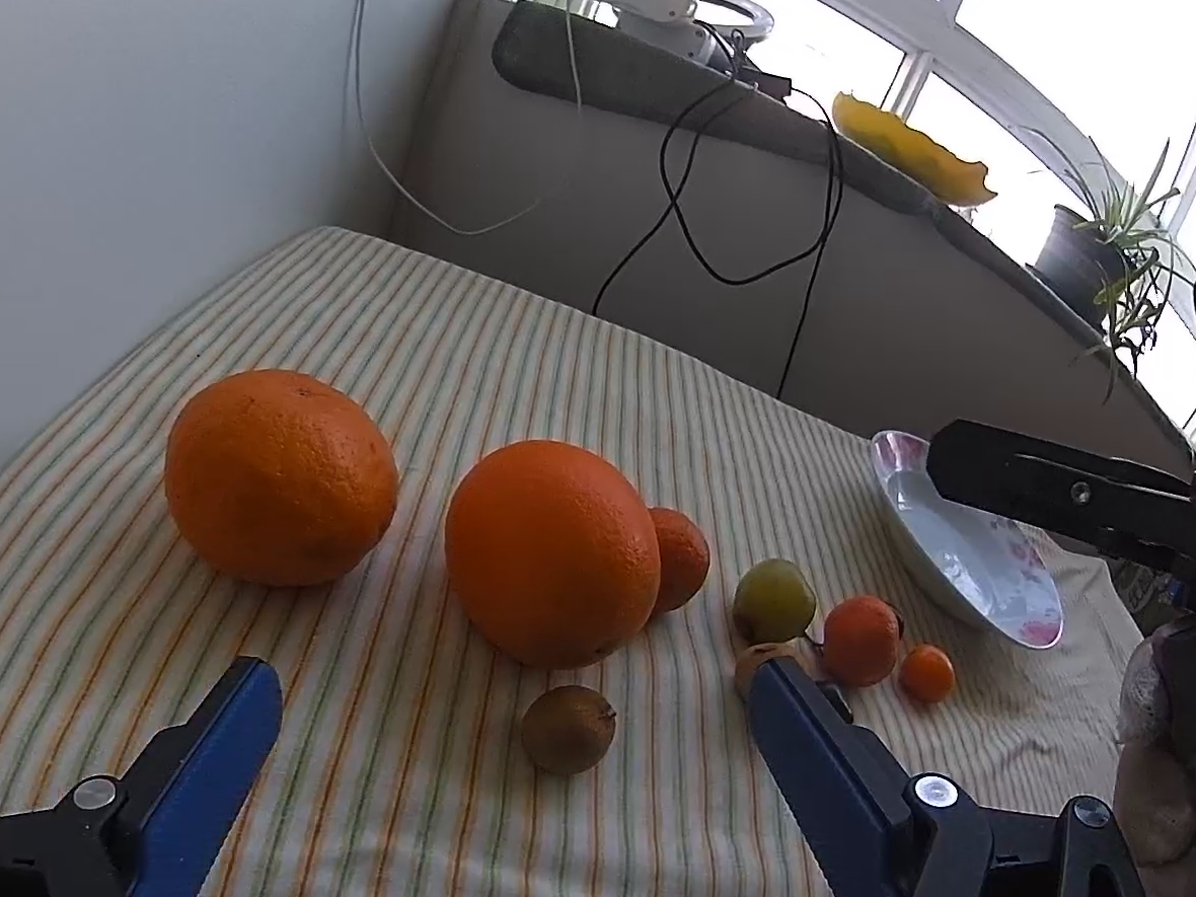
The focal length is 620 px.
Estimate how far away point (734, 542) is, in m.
0.276
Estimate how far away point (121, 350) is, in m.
0.234
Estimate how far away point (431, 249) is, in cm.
58.0
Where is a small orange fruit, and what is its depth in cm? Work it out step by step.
Position in the image: (682, 549)
Endpoints: (679, 511), (682, 605)
Apparent size = sqrt((682 - 679)^2 + (605 - 511)^2) = 94 px
True size ≈ 3.5 cm
Depth = focal length * true size / apparent size = 620 * 3.5 / 94 = 23.1 cm
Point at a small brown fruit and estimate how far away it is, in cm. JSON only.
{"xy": [570, 724], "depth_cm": 16.1}
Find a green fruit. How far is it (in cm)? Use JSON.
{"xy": [772, 609], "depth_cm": 22.2}
